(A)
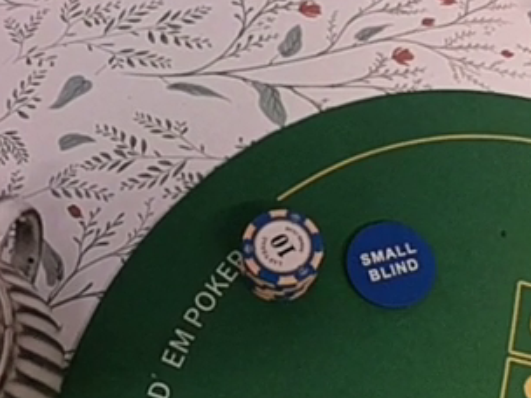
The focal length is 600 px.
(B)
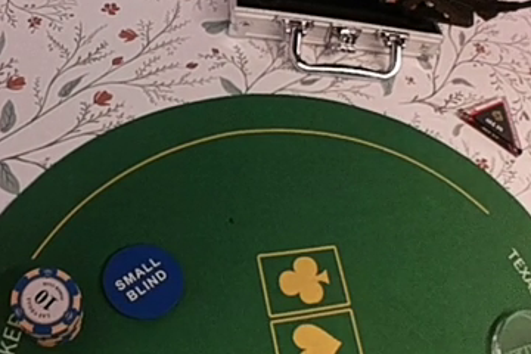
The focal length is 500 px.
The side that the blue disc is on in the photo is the left.
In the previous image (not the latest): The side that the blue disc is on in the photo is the right.
